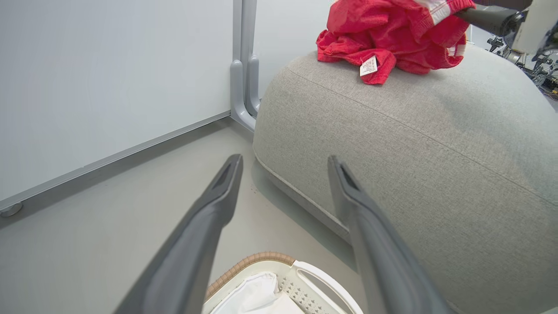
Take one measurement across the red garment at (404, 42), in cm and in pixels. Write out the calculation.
True span ≈ 24.0 cm
Endpoints: (316, 42), (465, 42)
Span in the image = 465 − 316 = 149 px
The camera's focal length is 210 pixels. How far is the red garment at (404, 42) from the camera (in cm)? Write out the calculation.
Distance from the camera = focal length × true span / span in the image = 210 × 24.0 / 149 = 33.8 cm
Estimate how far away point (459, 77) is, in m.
0.39
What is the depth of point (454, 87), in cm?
35.1
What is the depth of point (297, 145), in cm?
39.5
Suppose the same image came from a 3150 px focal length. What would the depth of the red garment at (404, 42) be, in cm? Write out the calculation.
Distance from the camera = focal length × true span / span in the image = 3150 × 24.0 / 149 = 507.4 cm
